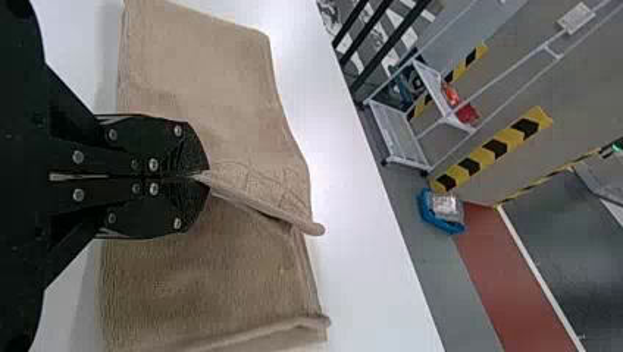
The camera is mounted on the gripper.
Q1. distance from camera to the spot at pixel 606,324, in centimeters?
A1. Its depth is about 247.1 centimeters.

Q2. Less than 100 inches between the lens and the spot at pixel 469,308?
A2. Yes

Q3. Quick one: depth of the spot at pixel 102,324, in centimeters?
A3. The camera is 20.3 centimeters from the spot at pixel 102,324.

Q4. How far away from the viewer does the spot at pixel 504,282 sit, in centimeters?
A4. Maybe 204.2 centimeters.

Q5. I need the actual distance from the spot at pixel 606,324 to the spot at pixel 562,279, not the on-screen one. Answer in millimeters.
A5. I'd say 440 millimeters.

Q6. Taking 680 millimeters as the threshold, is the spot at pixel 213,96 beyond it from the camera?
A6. No

